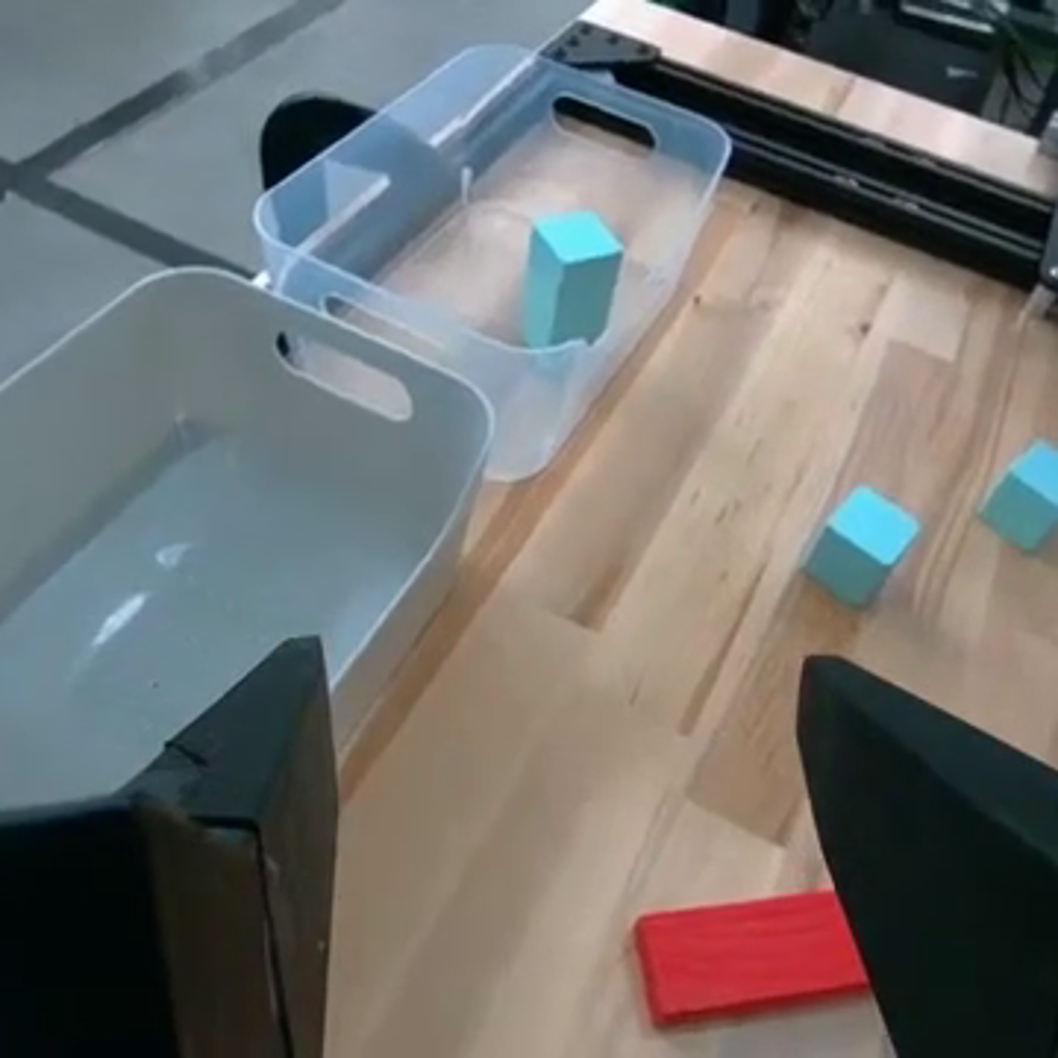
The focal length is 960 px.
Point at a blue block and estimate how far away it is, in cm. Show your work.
Pixel: (868, 530)
Edges: (829, 589), (889, 501)
Span in pixels = √((889 − 829)² + (589 − 501)²) = 107 px
Actual span ≈ 4.1 cm
Distance = focal length × actual span ÷ span in pixels = 960 × 4.1 ÷ 107 = 36.8 cm
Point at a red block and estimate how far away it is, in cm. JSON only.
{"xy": [750, 956], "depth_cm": 27.8}
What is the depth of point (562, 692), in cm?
33.8
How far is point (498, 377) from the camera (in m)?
0.34
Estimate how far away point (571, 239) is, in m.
0.40
